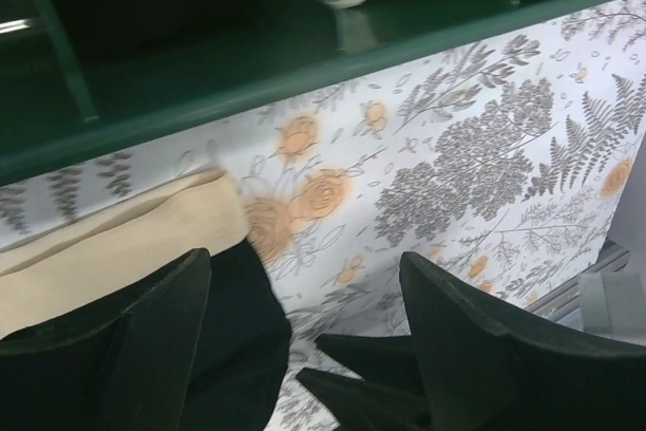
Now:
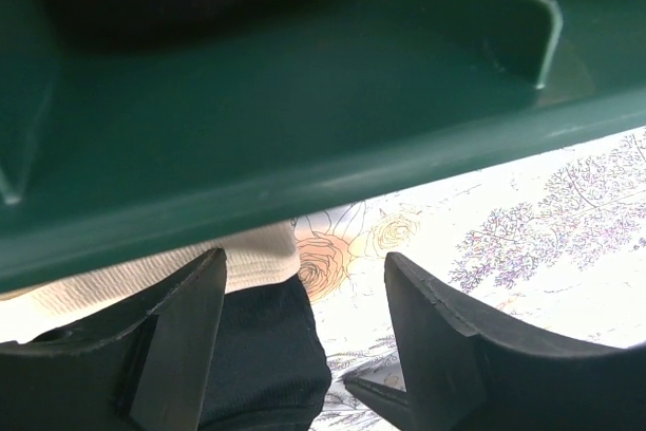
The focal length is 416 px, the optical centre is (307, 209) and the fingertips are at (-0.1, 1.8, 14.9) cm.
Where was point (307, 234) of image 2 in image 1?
[252, 200]
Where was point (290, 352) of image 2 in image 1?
[253, 312]
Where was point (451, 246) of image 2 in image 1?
[371, 204]
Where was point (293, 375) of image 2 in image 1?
[258, 333]
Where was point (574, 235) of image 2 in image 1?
[472, 188]
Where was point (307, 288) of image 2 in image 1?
[258, 250]
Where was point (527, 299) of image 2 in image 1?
[448, 249]
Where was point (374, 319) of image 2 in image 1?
[320, 276]
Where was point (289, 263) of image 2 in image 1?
[240, 228]
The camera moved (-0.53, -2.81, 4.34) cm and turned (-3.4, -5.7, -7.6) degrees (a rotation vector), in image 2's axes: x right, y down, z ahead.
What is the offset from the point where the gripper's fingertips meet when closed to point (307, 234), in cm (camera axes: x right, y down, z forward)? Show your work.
Same point in image 1: (252, 200)
Lens distortion: small
With the camera's turn undone = (252, 200) rotated by (3.4, 5.7, 7.6) degrees = (297, 171)
Disparity in y = 171 - 234 = -63 px
Pixels from centre = 171 - 209 = -38 px
Depth = (focal length * move down - pixels from centre * move ahead) / disparity = (416 * (-2.81) - (-38) * 4.34) / (-63) = (-1168.96 - (-164.92)) / (-63) = -1004.04 / (-63) = 15.9 cm
Right of the camera = (x - centre x) * depth / focal length = (307 - 307) * 15.9 / 416 = 0.0 cm
Down from the camera = (y - centre y) * depth / focal length = (234 - 209) * 15.9 / 416 = 1.0 cm
From the fingertips = (right, down, depth) - fingertips = (0.0, 1.0, 15.9) - (-0.1, 1.8, 14.9) = (0.1, -0.8, 1.0) cm
Would the fingertips close on that exact spot? maybe
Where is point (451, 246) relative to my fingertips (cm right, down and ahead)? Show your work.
Same point in image 1: (371, 204)
Lens distortion: small
With the camera's turn undone = (371, 204) rotated by (3.4, 5.7, 7.6) degrees = (416, 190)
Disparity in y = 190 - 246 = -56 px
Pixels from centre = 190 - 209 = -19 px
Depth = (focal length * move down - pixels from centre * move ahead) / disparity = (416 * (-2.81) - (-19) * 4.34) / (-56) = (-1168.96 - (-82.46)) / (-56) = -1086.5 / (-56) = 19.4 cm
Right of the camera = (x - centre x) * depth / focal length = (451 - 307) * 19.4 / 416 = 6.7 cm
Down from the camera = (y - centre y) * depth / focal length = (246 - 209) * 19.4 / 416 = 1.7 cm
From the fingertips = (right, down, depth) - fingertips = (6.7, 1.7, 19.4) - (-0.1, 1.8, 14.9) = (6.8, -0.1, 4.5) cm
Would the fingertips close on that exact spot? no
